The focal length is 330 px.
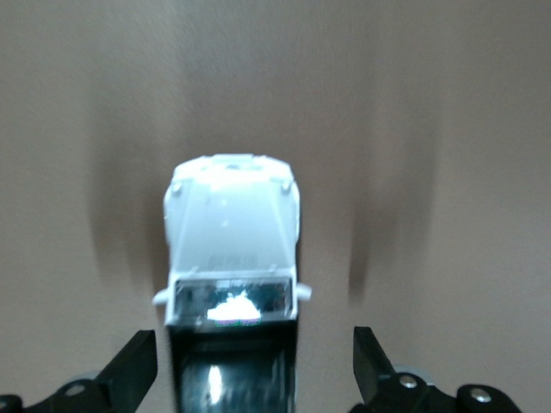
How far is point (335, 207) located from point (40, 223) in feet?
0.424

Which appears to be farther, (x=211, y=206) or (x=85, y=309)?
(x=85, y=309)

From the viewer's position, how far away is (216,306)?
12.1 cm

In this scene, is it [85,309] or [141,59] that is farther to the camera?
[85,309]

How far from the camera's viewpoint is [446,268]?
16.7cm

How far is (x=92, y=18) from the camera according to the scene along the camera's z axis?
12.7 cm

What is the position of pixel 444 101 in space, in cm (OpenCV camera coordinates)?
(7.4, -4.8, 14.8)

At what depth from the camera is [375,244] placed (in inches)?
6.29

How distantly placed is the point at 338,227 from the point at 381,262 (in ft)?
0.095

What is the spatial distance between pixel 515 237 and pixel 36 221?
22.5 cm

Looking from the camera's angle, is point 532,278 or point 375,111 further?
point 532,278

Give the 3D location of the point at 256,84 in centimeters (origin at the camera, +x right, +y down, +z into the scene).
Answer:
(-0.9, -5.2, 13.8)

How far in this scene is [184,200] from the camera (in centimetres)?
11.9

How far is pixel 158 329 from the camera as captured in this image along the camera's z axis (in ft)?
0.520

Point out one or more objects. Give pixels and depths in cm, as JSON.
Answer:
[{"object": "white jeep toy", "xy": [232, 232], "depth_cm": 12.1}]

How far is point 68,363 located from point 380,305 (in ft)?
0.505

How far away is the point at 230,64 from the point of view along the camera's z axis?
135mm

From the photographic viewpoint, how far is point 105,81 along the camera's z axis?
13.2 centimetres
